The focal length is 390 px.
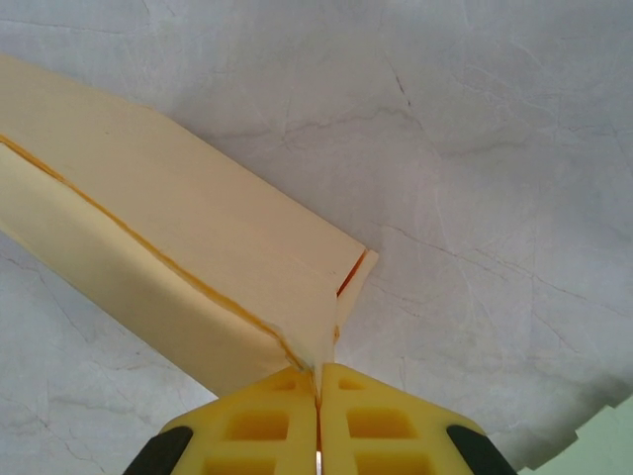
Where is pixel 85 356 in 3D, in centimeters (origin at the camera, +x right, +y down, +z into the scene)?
(-14.7, 7.7, 25.0)

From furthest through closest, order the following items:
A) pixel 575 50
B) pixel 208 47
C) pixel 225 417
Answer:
pixel 208 47 → pixel 575 50 → pixel 225 417

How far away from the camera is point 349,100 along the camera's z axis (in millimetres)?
210

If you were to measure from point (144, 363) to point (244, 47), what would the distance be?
0.200 meters

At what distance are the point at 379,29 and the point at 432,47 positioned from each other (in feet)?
0.099

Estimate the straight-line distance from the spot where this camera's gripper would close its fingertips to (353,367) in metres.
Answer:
0.124

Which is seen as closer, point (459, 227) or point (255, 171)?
point (459, 227)

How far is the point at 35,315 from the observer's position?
0.259 m

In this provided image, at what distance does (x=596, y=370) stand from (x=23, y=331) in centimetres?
34.1

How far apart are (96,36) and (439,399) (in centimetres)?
29.9

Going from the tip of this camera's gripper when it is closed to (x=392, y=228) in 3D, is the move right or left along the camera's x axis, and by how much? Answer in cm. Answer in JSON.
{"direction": "right", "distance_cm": 4.1}

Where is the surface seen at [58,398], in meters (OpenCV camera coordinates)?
(-0.168, 0.106, 0.255)

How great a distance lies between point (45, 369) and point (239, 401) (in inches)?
10.03

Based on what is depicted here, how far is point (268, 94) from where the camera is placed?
0.723 feet

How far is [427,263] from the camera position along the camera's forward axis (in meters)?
0.201

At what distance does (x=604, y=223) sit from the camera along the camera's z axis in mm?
182

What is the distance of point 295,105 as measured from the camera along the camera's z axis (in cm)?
21.7

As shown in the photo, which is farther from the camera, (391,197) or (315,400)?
(391,197)

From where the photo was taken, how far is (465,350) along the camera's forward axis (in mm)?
197

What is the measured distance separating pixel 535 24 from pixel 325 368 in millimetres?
199

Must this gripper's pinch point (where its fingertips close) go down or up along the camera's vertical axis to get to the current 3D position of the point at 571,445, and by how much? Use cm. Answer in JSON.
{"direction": "down", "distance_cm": 5.7}

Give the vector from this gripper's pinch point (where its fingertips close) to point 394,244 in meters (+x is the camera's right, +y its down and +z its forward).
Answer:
(0.042, -0.032, 0.112)

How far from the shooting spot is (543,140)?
18.8 centimetres

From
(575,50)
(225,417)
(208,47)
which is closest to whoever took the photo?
(225,417)

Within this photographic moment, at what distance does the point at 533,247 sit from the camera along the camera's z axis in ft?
0.620

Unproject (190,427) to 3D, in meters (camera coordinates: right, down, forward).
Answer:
(-0.020, 0.031, 0.064)

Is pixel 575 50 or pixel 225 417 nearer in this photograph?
pixel 225 417
